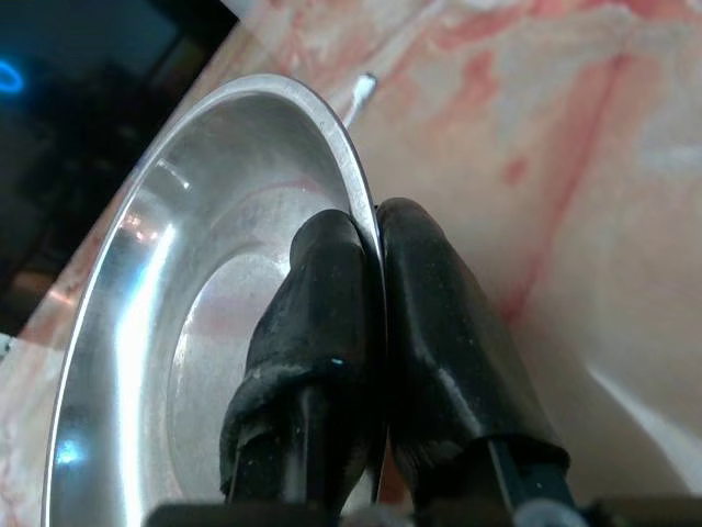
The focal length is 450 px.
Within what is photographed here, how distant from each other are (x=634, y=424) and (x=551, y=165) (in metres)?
0.084

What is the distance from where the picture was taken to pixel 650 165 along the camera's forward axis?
0.126 m

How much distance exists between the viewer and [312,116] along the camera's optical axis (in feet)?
0.360

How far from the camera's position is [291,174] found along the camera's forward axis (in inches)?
6.18

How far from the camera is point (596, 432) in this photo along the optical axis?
107 millimetres

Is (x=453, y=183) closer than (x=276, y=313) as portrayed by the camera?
No

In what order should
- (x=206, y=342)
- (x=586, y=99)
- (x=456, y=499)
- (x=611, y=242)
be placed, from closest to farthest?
1. (x=456, y=499)
2. (x=611, y=242)
3. (x=586, y=99)
4. (x=206, y=342)

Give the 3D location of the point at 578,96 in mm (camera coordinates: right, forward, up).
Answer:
(80, 153, 56)

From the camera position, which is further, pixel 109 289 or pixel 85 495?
pixel 109 289

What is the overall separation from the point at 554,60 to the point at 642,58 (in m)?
0.033

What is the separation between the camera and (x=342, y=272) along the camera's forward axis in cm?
6.7

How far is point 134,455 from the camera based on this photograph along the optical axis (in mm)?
184

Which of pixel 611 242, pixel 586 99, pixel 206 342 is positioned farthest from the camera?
pixel 206 342

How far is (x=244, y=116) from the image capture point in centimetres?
15.5

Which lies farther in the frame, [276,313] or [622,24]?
[622,24]

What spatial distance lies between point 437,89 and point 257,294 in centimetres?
13.4

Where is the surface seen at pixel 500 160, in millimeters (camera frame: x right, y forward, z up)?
(56, 165, 36)

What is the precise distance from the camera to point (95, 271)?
20.7cm

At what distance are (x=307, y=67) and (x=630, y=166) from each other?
0.955 ft

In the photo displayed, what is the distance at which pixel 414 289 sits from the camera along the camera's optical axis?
0.065 metres

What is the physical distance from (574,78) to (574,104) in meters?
0.013

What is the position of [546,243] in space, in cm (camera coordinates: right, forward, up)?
(6.2, 13.9, 0.5)
